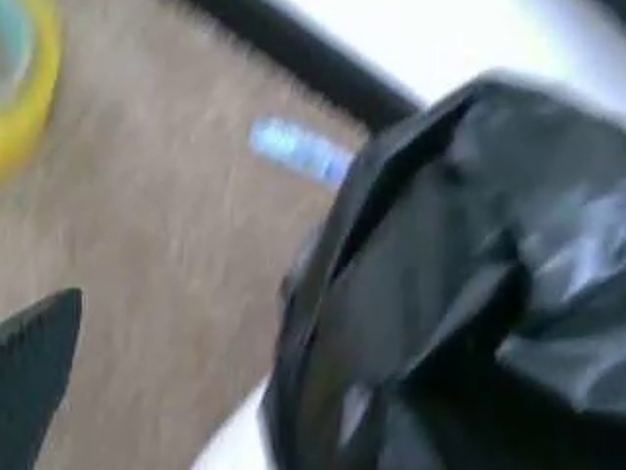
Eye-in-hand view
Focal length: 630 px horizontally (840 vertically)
What depth does the camera see point (213, 47) at? In meters, please.
Answer:
0.537 m.
Where along the depth axis is point (469, 6), counting from the camera? In meters, please.
Answer:
0.495 m.
How far away does point (367, 45) sit from the point where this was shot? In meters, please.
Answer:
0.536 m.
Tell me how far into the scene point (260, 131) sits, measured from the camera. In meters, please.
Answer:
0.533 m.
Please verify whether the lens is less than 0.3 m from point (67, 34).
Answer:
Nope.
Please report the distance between the lens and point (199, 268). In meters, please.
Answer:
0.472 m.
Less than 0.69 m between the lens and point (238, 203)?
Answer:
Yep.
I'd like to know the distance between point (238, 203) and point (367, 45). In meters, please.
Answer:
0.147 m.
